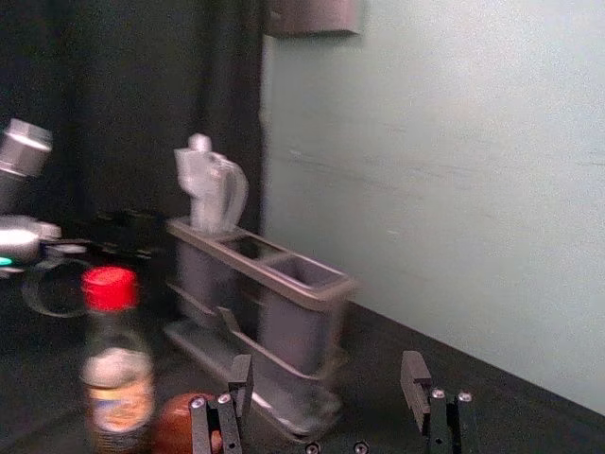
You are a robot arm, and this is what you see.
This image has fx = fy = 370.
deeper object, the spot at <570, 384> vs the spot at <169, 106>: the spot at <169, 106>
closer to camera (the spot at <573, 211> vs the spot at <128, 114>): the spot at <573, 211>
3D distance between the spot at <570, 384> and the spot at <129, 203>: 107.3 cm
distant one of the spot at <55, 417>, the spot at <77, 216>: the spot at <77, 216>
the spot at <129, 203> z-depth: 96.3 cm
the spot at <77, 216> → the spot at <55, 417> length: 65.3 cm
